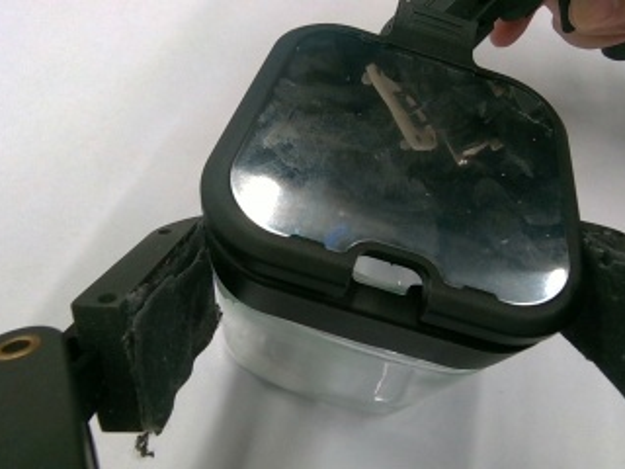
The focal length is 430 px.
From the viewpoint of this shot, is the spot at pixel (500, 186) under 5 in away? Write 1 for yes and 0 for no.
1

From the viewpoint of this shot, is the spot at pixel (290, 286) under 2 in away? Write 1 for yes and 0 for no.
0

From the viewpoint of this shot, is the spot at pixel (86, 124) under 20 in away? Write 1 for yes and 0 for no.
1

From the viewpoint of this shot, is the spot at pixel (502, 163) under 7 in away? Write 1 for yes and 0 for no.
1

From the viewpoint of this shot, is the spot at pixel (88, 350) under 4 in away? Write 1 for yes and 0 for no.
1

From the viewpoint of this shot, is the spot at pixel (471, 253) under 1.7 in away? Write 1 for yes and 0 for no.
0

